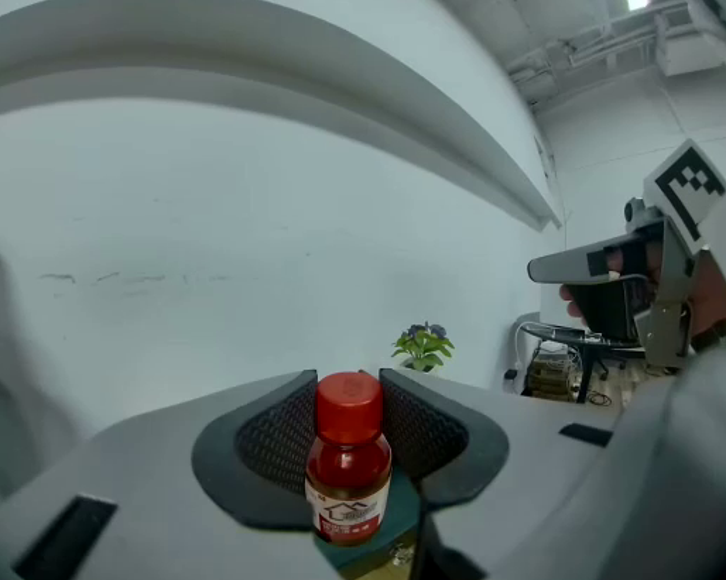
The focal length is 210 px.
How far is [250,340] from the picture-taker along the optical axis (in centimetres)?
34.7

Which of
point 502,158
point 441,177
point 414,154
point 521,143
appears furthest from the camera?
point 521,143

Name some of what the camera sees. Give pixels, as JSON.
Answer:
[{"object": "small bottle", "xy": [349, 463]}]

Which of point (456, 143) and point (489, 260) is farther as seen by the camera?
point (489, 260)

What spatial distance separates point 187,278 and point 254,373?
202mm

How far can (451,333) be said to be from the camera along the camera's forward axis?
69.7cm

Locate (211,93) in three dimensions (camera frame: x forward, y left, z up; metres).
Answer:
(0.258, 0.301, 0.384)

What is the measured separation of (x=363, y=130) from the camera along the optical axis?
18.56 inches

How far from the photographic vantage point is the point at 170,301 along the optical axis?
268mm

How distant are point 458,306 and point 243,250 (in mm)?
674

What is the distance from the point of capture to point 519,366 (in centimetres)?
116.0

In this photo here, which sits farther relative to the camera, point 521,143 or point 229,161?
point 521,143

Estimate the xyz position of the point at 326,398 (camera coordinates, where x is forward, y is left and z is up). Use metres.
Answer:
(0.098, 0.017, -0.053)

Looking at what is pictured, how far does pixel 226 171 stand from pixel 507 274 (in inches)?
49.64

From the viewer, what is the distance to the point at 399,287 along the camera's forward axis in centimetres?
54.4

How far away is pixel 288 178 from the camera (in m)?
0.371

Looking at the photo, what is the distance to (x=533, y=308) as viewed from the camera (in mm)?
1396

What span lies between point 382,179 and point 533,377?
6.168 ft
